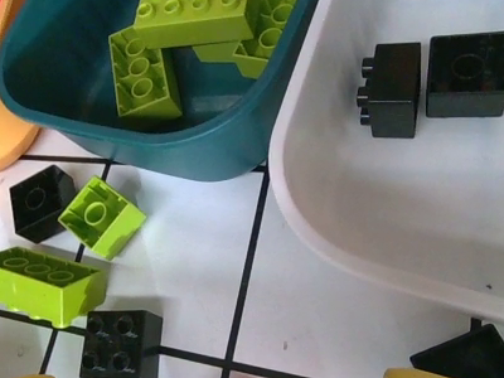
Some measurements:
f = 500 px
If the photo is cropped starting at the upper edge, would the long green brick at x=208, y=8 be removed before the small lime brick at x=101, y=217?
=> yes
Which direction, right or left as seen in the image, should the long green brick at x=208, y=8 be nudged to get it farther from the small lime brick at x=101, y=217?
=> right
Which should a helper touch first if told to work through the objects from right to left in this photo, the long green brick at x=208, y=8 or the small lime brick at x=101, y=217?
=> the long green brick
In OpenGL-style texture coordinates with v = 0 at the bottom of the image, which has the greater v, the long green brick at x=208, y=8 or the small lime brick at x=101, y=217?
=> the long green brick
